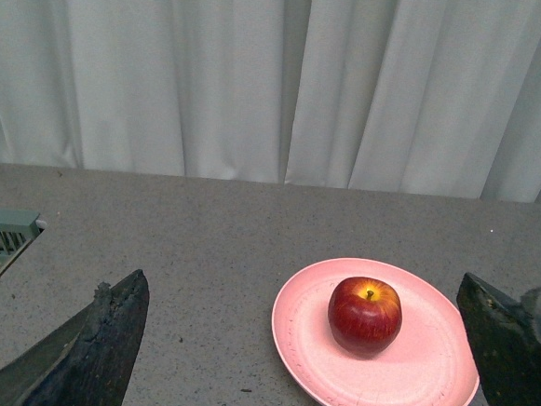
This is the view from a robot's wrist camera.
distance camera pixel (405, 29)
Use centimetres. 58.9 centimetres
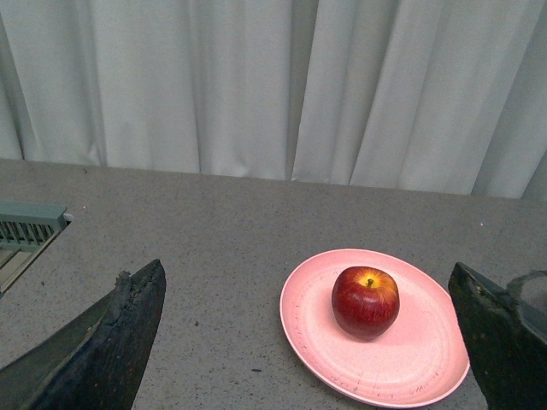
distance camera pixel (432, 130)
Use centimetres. 67.8 centimetres
